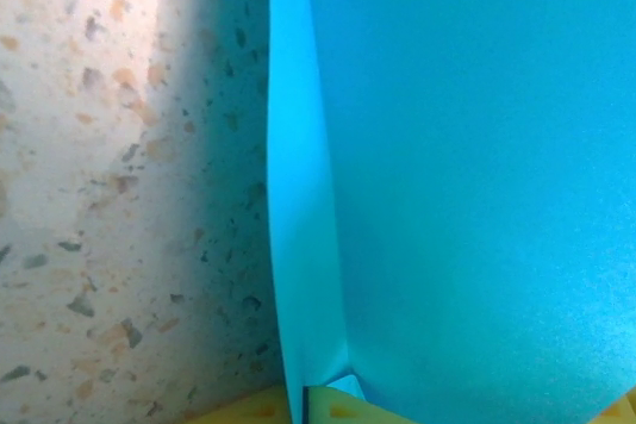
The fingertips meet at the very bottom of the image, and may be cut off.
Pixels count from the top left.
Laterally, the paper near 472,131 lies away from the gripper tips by 0.026 m to the right.
